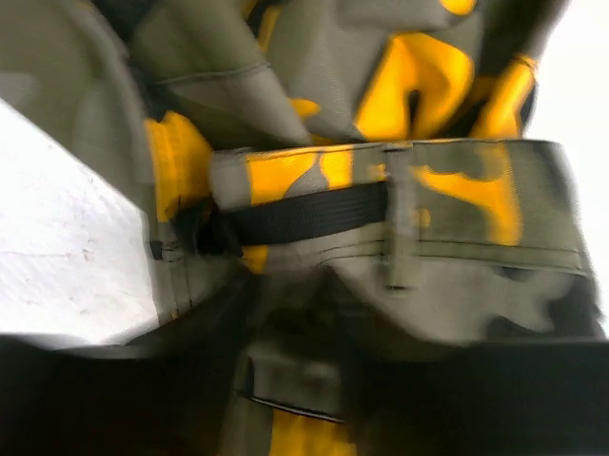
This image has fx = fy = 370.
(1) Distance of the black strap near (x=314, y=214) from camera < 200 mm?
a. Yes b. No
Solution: a. Yes
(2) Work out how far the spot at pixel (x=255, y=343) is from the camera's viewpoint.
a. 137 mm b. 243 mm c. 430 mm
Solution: a. 137 mm
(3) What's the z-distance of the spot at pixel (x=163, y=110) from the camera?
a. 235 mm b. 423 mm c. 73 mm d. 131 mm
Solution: d. 131 mm
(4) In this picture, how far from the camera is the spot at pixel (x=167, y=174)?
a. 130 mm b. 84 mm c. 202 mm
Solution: a. 130 mm
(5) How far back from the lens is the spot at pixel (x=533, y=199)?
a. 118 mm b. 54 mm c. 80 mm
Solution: a. 118 mm
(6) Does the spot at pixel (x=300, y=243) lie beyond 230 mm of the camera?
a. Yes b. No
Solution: b. No
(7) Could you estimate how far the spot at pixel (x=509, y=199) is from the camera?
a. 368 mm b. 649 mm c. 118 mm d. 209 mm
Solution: c. 118 mm
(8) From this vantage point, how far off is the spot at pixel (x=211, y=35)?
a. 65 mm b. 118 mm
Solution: b. 118 mm
